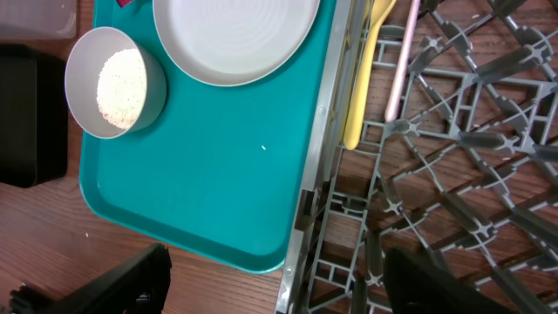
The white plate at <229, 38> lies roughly 268 mm from the fingertips.
